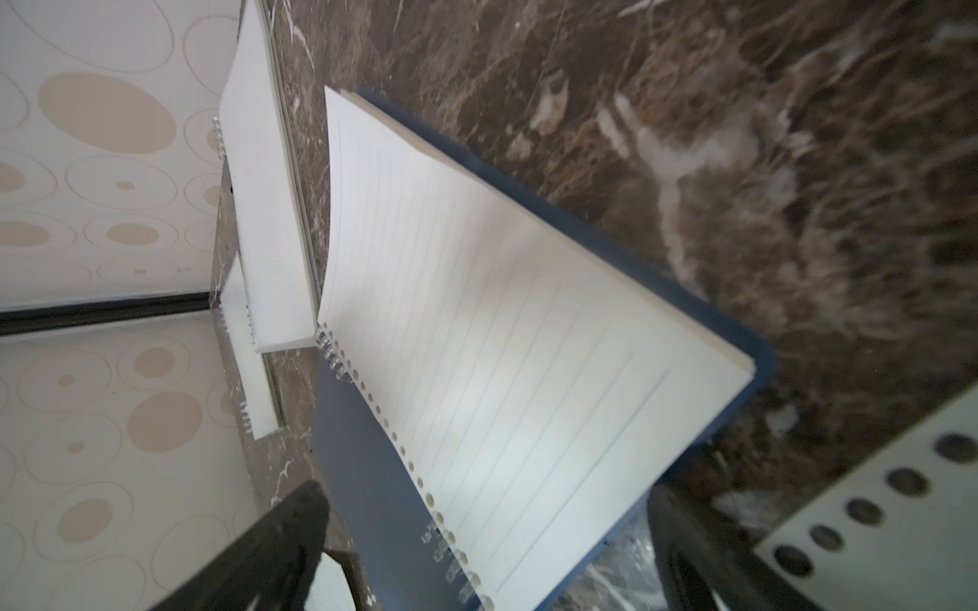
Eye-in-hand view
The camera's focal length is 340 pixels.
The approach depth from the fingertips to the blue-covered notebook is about 3 cm.
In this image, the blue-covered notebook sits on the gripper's right.
